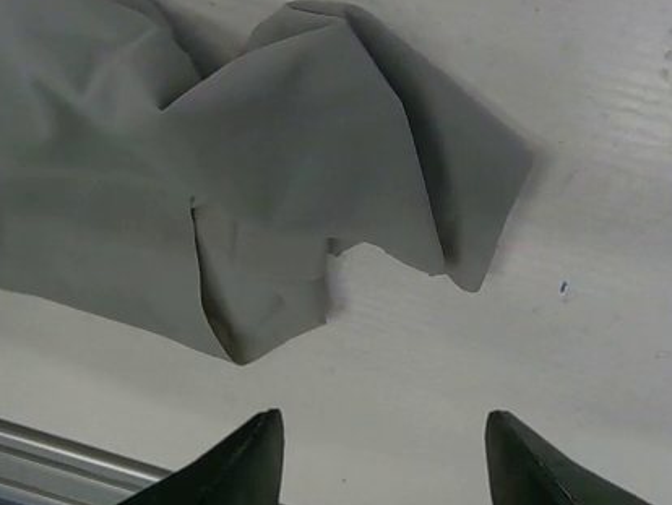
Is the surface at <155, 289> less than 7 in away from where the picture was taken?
No.
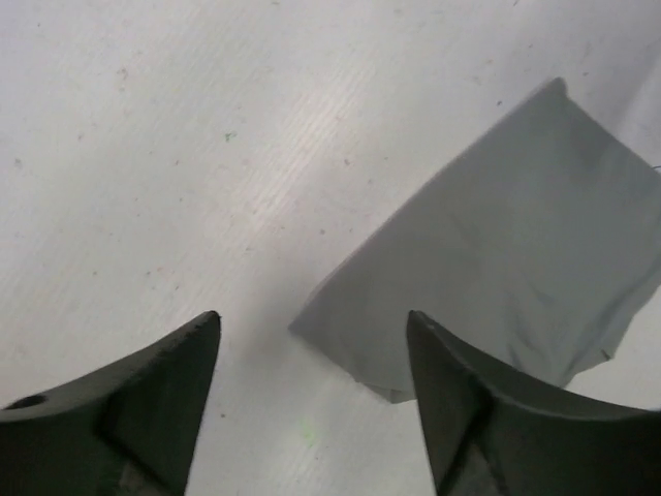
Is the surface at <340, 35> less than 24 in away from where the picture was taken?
Yes.
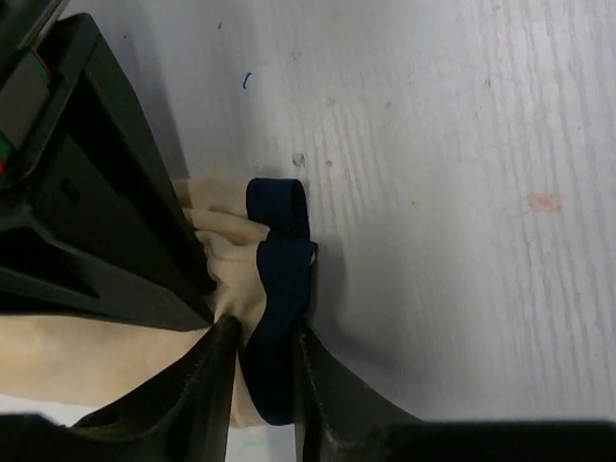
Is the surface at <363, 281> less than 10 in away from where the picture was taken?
Yes.
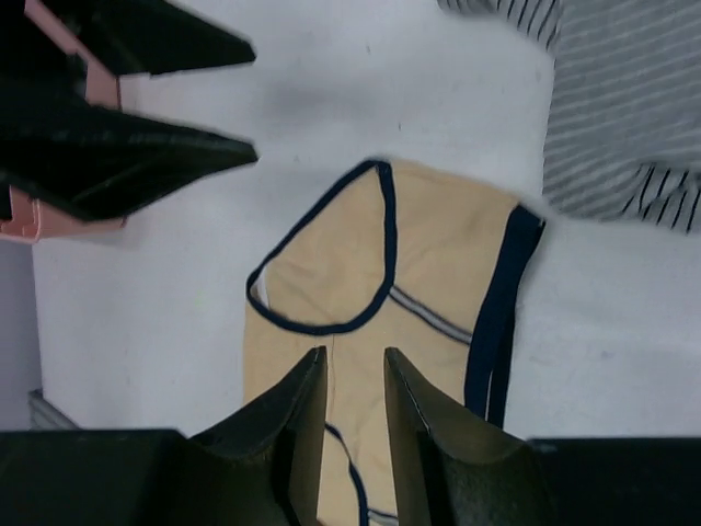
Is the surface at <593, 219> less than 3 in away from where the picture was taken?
No.
